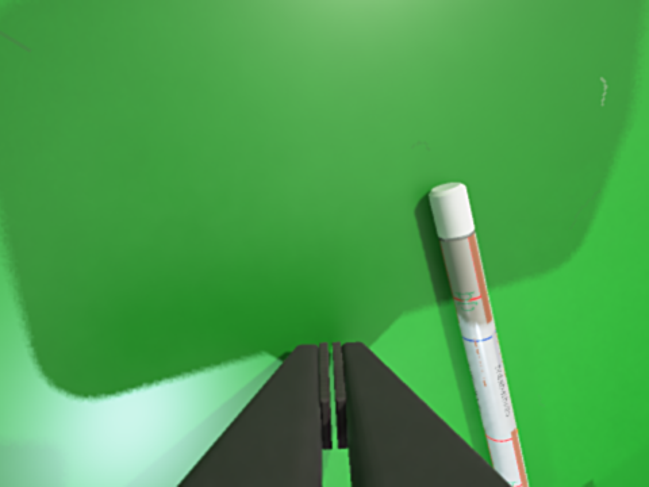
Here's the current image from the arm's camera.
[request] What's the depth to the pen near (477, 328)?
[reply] approx. 11.5cm
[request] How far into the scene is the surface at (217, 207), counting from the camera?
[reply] approx. 10.1cm
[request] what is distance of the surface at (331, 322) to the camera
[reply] approx. 11.4cm
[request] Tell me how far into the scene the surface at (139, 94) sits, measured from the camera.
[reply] approx. 9.2cm
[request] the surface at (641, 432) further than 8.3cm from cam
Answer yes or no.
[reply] yes
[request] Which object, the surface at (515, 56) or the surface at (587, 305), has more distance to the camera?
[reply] the surface at (587, 305)
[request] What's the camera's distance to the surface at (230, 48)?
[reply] approx. 9.5cm
